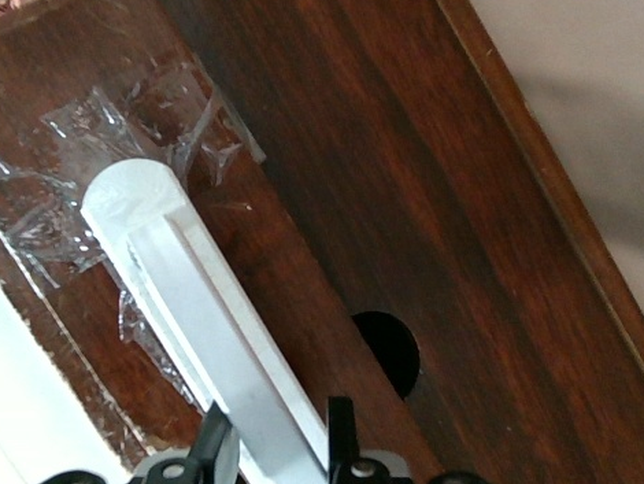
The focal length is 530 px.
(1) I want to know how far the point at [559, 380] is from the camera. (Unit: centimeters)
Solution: roughly 24.7 cm
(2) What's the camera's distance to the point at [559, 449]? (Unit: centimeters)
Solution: roughly 24.8 cm
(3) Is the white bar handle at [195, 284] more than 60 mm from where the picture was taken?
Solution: yep
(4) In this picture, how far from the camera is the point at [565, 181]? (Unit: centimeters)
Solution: roughly 24.5 cm
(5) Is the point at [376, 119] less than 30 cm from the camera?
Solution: yep
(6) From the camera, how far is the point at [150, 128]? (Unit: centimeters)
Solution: roughly 18.4 cm
